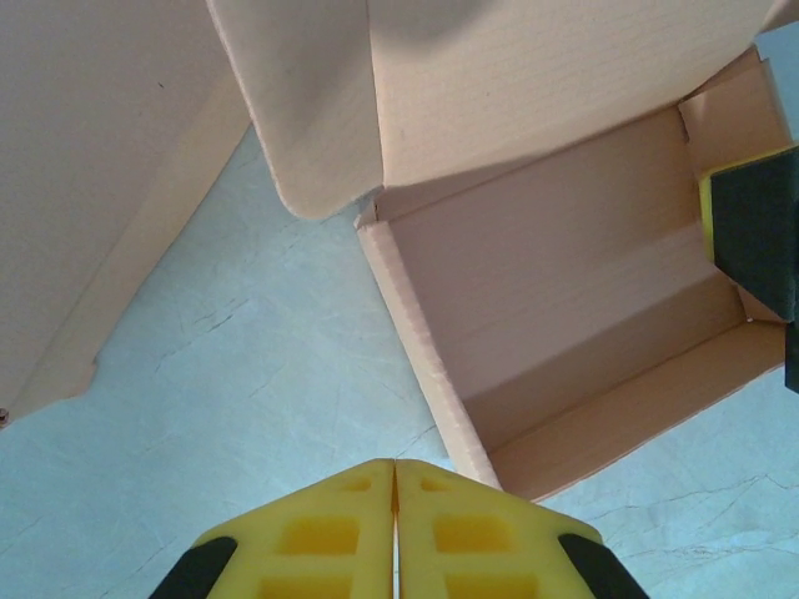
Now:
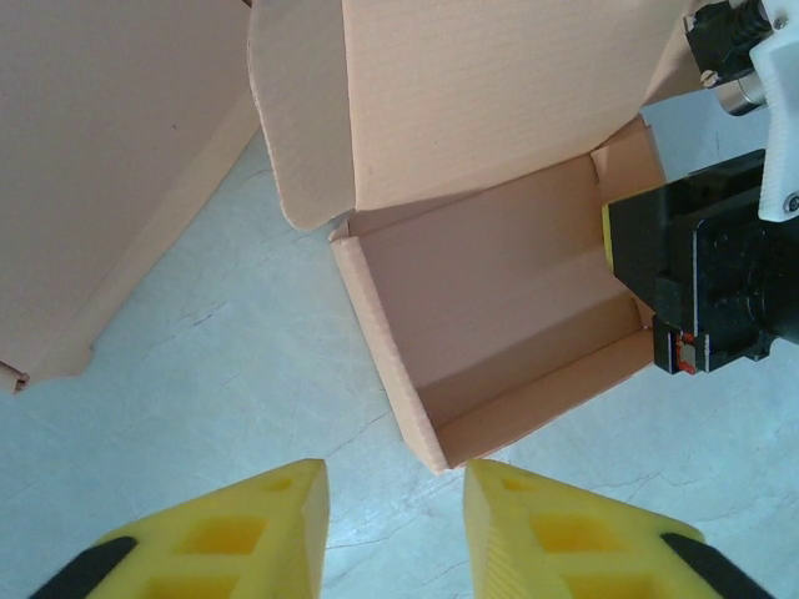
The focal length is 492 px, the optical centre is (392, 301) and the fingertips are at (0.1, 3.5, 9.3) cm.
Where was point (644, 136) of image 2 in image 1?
[759, 74]
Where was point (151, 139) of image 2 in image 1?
[131, 101]
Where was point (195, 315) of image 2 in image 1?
[212, 316]
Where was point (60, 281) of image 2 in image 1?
[31, 291]
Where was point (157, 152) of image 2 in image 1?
[140, 119]
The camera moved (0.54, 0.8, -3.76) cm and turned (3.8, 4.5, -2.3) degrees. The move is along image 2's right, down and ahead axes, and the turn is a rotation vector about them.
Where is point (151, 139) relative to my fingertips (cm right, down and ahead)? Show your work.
Match in image 1: (131, 101)
Lens distortion: small
Corrected for the turn = (131, 101) rotated by (-3.8, -4.5, 2.3) degrees = (95, 119)
Parallax in x = 95 - 151 = -56 px
Pixels from centre = 95 - 392 = -297 px
Depth = (focal length * move right - pixels from centre * move ahead) / parallax = (492 * 0.54 - (-297) * (-3.76)) / (-56) = (265.68 - 1116.72) / (-56) = -851.04 / (-56) = 15.2 cm
Right of the camera = (x - centre x) * depth / focal length = (151 - 392) * 15.2 / 492 = -7.4 cm
Down from the camera = (y - centre y) * depth / focal length = (139 - 301) * 15.2 / 492 = -5.0 cm
Offset = (right, down, depth) - fingertips = (-7.4, -5.0, 15.2) - (0.1, 3.5, 9.3) = (-7.5, -8.5, 5.9) cm
Would the fingertips close on that exact spot? no
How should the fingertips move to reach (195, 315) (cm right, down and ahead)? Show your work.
Match in image 1: (212, 316)
Lens distortion: small
Corrected for the turn = (212, 316) rotated by (-3.8, -4.5, 2.3) degrees = (165, 342)
Parallax in x = 165 - 195 = -30 px
Pixels from centre = 165 - 392 = -227 px
Depth = (focal length * move right - pixels from centre * move ahead) / parallax = (492 * 0.54 - (-227) * (-3.76)) / (-30) = (265.68 - 853.52) / (-30) = -587.84 / (-30) = 19.6 cm
Right of the camera = (x - centre x) * depth / focal length = (195 - 392) * 19.6 / 492 = -7.8 cm
Down from the camera = (y - centre y) * depth / focal length = (315 - 301) * 19.6 / 492 = 0.6 cm
Offset = (right, down, depth) - fingertips = (-7.8, 0.6, 19.6) - (0.1, 3.5, 9.3) = (-7.9, -2.9, 10.3) cm
Would the fingertips close on that exact spot? no
